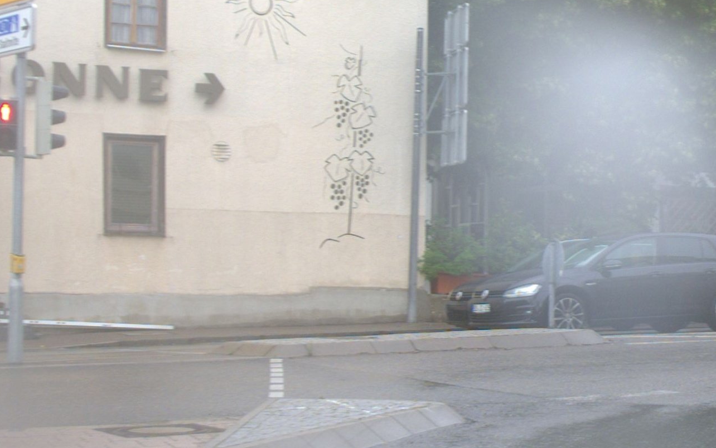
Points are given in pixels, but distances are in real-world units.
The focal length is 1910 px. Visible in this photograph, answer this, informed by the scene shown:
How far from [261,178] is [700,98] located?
8306mm

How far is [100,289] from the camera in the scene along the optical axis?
101 ft

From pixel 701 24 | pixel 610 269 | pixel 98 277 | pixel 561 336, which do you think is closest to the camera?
pixel 561 336

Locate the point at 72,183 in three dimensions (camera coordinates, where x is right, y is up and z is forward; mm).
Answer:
(-4568, 644, 30739)

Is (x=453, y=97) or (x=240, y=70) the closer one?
(x=240, y=70)

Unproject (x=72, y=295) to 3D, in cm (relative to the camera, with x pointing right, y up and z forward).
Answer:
(-456, -114, 3063)

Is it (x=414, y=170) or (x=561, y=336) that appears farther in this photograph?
(x=414, y=170)

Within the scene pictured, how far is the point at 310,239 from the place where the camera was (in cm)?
3231

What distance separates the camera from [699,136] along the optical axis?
116 ft

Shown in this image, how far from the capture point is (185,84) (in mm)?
31597

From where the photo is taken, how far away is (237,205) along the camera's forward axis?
105ft

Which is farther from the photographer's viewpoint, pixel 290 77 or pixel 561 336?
pixel 290 77

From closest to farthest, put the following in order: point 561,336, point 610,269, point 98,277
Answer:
point 561,336 → point 610,269 → point 98,277

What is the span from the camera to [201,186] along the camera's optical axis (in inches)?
1245

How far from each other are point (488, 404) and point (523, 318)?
10.3 metres

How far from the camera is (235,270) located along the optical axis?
31784 millimetres

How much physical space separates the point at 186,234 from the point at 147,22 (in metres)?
3.52

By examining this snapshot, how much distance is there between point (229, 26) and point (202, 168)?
2402 mm

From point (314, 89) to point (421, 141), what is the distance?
2129mm

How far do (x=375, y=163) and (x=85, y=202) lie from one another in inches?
203

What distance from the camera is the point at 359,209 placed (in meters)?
32.7

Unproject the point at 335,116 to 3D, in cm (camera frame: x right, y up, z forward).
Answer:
(-39, 181, 3258)

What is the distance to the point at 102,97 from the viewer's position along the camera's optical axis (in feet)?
102
